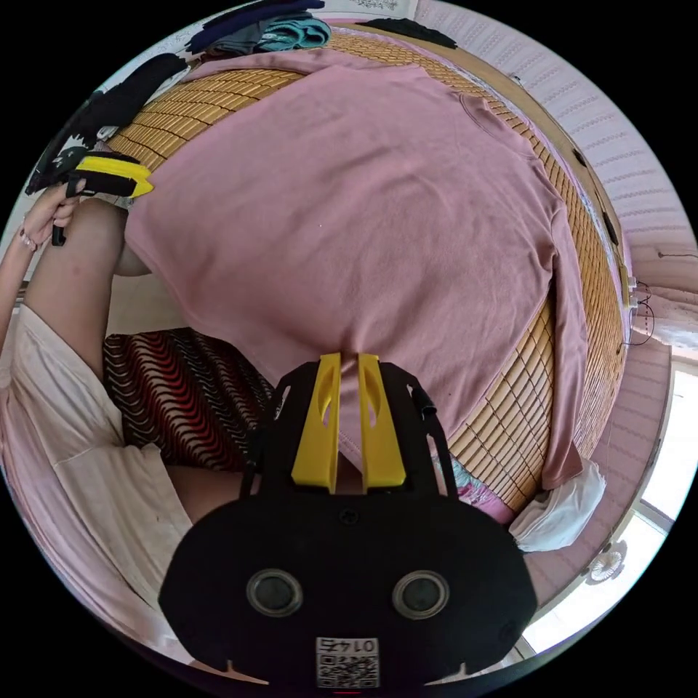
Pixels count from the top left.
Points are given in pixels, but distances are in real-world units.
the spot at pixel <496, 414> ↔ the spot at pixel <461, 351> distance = 14.1 centimeters.
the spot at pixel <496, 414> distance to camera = 27.0 centimeters.
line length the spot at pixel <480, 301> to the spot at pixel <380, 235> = 15.5 centimeters.
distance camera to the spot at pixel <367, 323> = 21.2 centimeters.
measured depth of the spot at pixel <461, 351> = 23.6 centimeters.
